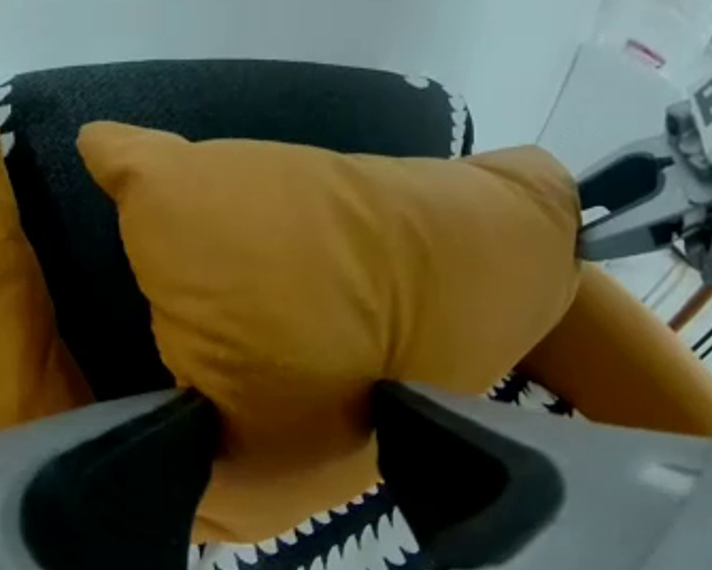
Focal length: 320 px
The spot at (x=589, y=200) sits 26.9 centimeters from the camera.
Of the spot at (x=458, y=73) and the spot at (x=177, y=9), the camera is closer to the spot at (x=177, y=9).
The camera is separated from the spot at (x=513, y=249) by 14.0 centimeters.
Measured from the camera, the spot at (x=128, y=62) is 15.2 centimeters away.
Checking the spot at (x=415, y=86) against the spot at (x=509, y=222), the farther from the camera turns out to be the spot at (x=415, y=86).
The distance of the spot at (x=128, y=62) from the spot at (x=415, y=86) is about 28.2 centimeters.
